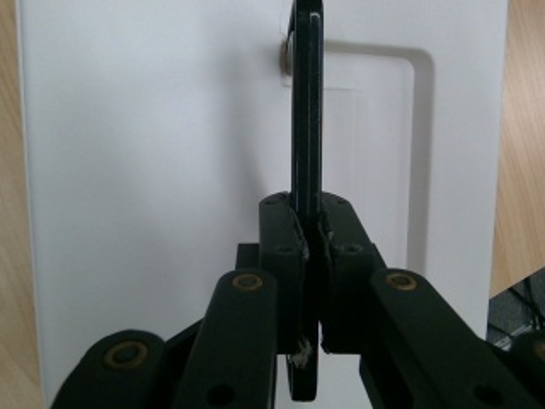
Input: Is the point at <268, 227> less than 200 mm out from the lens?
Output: yes
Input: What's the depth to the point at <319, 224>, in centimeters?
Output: 9.8 cm
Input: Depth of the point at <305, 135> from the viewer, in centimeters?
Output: 9.7 cm
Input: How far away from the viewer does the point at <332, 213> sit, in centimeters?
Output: 10.0 cm
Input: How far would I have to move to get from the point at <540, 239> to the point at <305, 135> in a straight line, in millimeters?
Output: 300 mm
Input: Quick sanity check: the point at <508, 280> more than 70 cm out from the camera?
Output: no
